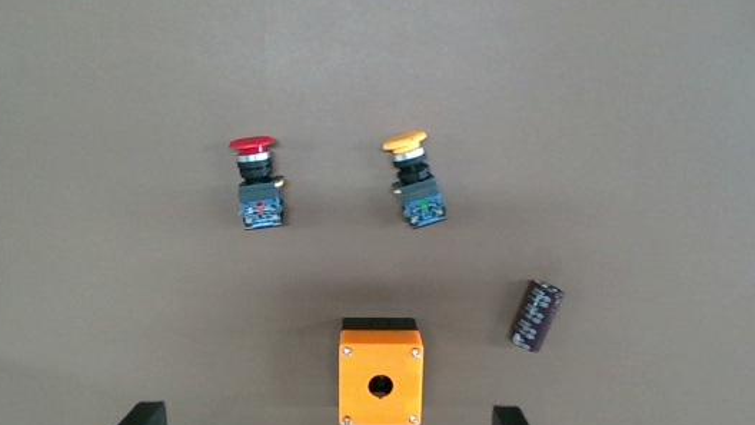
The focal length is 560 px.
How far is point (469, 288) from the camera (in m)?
0.528
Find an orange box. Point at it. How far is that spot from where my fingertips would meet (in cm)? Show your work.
Where the fingertips would meet: pixel (334, 419), depth ≈ 16.4 cm
Orange box: pixel (382, 351), depth ≈ 47.4 cm
Forward = object depth − fingertip depth = 47.4 − 16.4 = 31.0 cm
Right of the fingertips ≈ 2.1 cm
Down from the fingertips ≈ 5.4 cm
Distance = √(forward² + right² + down²) = √(31.0² + 2.1² + 5.4²) = 31.5 cm
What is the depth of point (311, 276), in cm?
52.2
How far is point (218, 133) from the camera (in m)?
0.493
